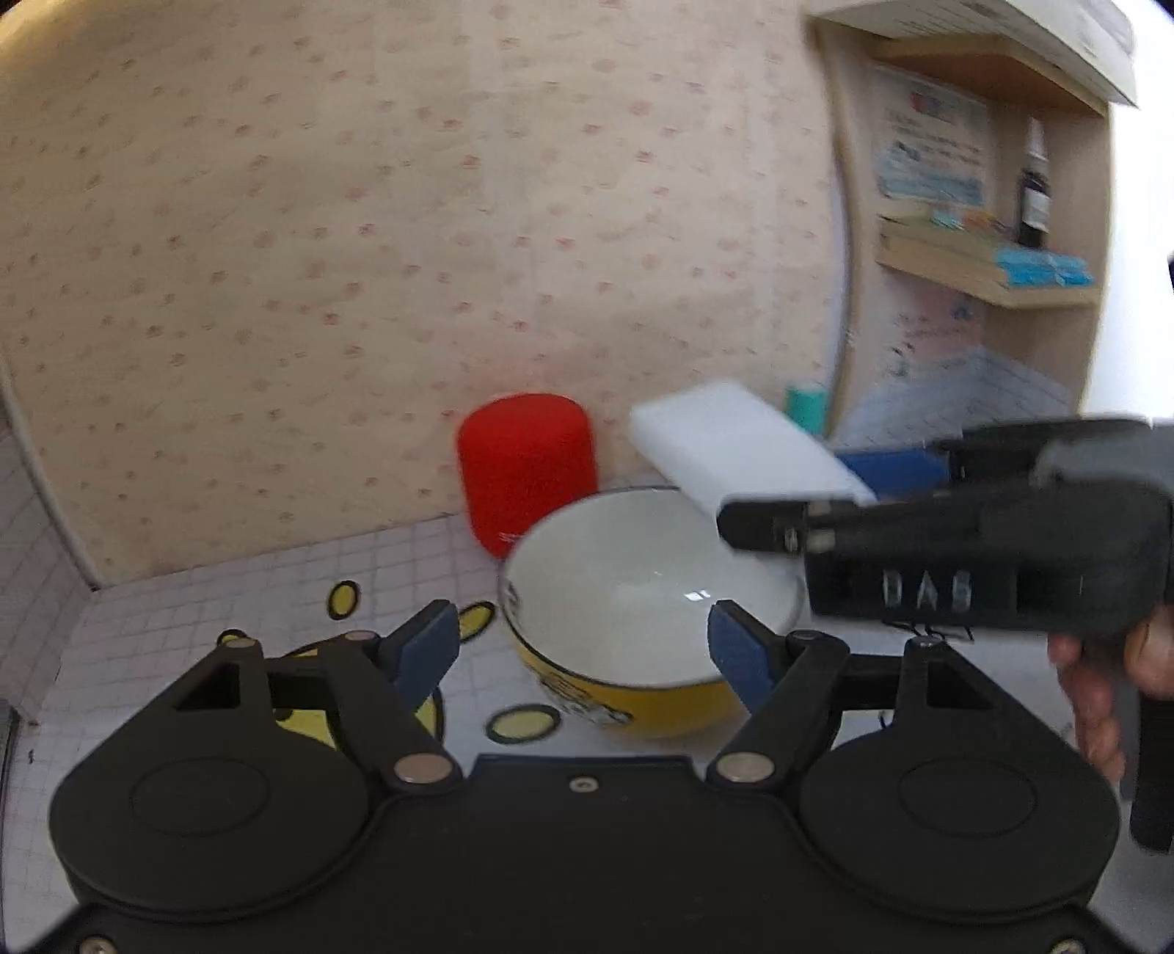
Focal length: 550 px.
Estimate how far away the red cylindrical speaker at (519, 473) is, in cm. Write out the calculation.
Real size ≈ 7.1 cm
Endpoints: (463, 484), (594, 460)
Size in the image = √((594 - 463)² + (484 - 460)²) = 133 px
Distance = focal length · real size / size in the image = 550 · 7.1 / 133 = 29.4 cm
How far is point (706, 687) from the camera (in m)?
0.154
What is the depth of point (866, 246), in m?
0.303
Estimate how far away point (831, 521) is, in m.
0.119
